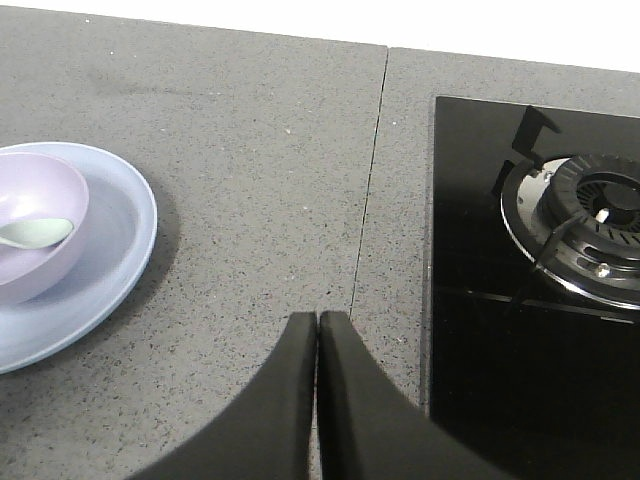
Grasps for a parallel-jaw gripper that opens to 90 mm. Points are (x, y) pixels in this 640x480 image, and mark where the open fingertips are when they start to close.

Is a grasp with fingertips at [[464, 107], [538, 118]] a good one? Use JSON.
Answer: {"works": false, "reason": "misses"}

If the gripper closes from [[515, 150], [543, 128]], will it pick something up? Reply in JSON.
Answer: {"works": true}

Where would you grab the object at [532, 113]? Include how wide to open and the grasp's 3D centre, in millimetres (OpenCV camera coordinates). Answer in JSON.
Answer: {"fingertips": [[504, 120], [569, 163]], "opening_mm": 74, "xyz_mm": [196, -76, 456]}

